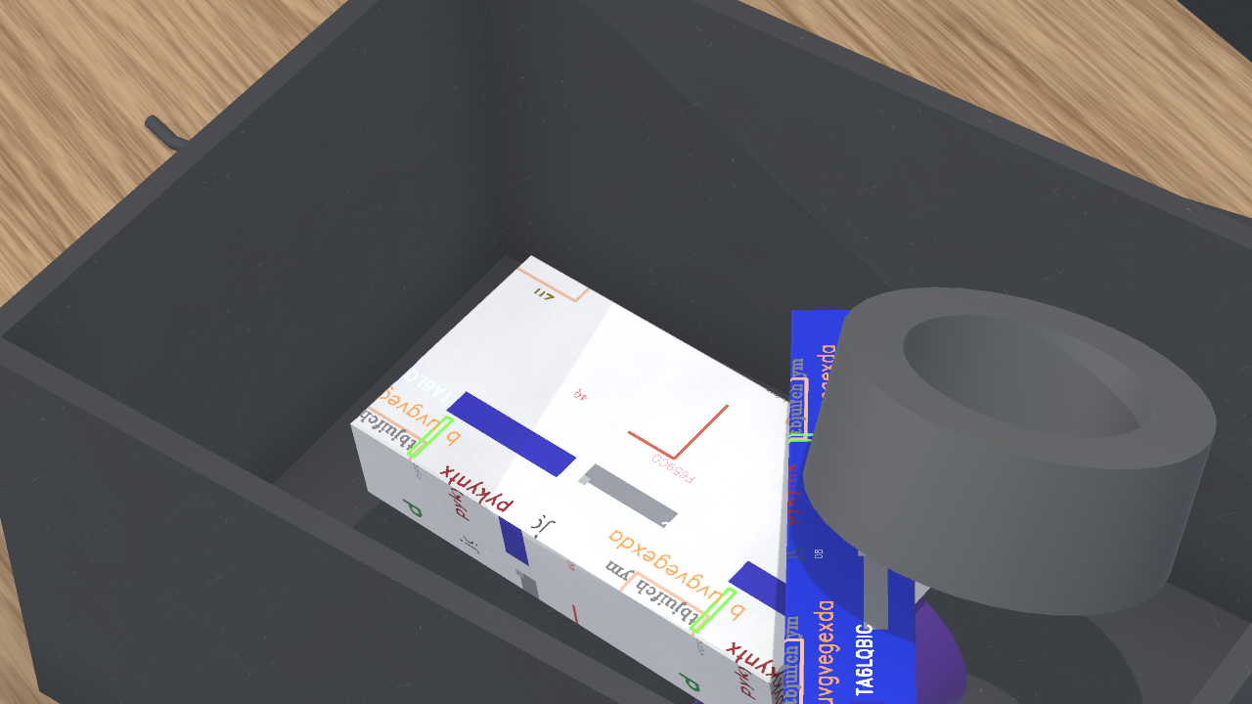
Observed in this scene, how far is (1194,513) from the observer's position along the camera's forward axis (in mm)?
1191

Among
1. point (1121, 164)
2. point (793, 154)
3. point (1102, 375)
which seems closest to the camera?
point (1102, 375)

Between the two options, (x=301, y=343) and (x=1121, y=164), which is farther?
(x=1121, y=164)

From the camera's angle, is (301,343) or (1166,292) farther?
(301,343)

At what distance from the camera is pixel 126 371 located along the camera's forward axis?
1.148 meters

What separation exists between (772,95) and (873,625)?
217 mm

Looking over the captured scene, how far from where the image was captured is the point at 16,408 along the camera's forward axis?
1.085 metres

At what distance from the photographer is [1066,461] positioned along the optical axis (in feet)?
3.288

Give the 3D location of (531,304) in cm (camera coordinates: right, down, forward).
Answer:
(-3.1, -1.5, 117.1)

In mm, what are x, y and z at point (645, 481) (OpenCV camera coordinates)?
(6, 40, 1118)

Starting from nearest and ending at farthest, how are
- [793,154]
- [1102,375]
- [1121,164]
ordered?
[1102,375] < [793,154] < [1121,164]

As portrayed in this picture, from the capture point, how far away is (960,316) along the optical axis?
1079 mm

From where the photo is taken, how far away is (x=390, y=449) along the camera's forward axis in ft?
3.738

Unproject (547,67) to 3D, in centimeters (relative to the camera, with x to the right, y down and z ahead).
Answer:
(-2.7, -9.9, 125.0)

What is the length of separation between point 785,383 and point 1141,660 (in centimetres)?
16.9

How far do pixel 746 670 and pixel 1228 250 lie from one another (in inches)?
7.80

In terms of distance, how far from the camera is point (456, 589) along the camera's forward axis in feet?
3.312

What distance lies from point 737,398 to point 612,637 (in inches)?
3.38

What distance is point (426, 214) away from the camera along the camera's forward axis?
1.273 metres

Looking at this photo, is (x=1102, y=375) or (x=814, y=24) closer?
(x=1102, y=375)

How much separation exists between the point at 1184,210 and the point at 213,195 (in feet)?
1.009

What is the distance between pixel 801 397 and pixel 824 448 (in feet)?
0.265

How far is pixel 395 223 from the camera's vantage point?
49.45 inches
